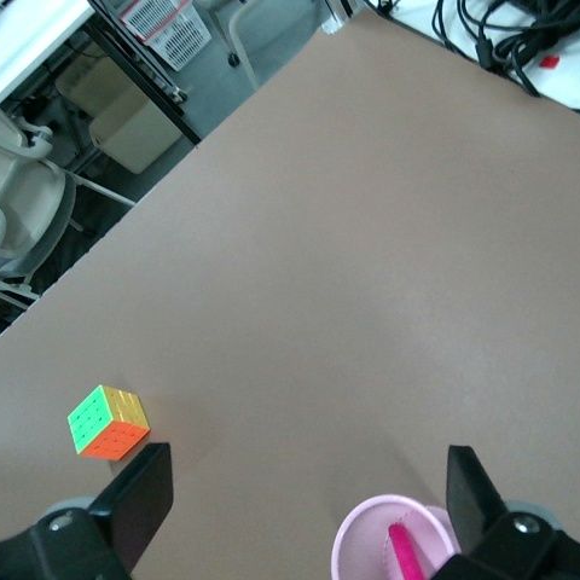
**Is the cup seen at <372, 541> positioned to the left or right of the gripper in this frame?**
right

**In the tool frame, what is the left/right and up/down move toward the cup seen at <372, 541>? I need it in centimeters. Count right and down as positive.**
(3.7, 15.9)

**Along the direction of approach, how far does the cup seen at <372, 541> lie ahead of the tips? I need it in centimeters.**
20.5

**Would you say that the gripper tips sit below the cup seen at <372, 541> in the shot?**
no

